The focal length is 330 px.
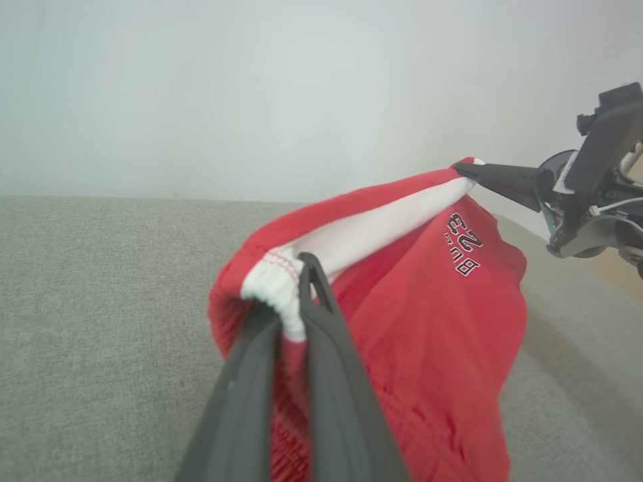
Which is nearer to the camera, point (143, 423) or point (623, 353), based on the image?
point (143, 423)

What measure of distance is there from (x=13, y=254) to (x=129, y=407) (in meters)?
0.142

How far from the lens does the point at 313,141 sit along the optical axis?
54.9cm

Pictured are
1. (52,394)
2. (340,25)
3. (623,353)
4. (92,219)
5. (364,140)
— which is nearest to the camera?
(52,394)

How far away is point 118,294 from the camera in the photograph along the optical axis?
0.625ft

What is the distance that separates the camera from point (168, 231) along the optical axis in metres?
0.270

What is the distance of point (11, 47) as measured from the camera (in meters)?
0.307

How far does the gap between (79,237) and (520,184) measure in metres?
0.352

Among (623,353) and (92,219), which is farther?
(623,353)

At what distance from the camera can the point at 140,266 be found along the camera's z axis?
0.218m

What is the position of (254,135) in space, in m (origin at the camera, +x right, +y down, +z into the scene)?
(-0.103, -0.162, 0.495)

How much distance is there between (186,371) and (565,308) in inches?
17.33

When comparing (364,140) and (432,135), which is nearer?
(364,140)

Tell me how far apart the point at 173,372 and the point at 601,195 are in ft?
0.968

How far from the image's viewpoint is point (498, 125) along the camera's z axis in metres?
0.740

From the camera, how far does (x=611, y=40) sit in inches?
29.68

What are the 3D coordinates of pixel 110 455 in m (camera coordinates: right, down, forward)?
(-0.088, 0.091, 0.121)

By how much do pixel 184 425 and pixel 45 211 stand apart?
222 millimetres

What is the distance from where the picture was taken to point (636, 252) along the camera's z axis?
228 millimetres

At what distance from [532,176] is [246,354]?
288mm

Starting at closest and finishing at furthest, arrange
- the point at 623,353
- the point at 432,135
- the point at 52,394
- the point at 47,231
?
the point at 52,394, the point at 47,231, the point at 623,353, the point at 432,135

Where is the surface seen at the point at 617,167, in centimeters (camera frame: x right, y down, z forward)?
(19.3, -4.8, 22.5)

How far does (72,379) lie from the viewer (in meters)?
0.138
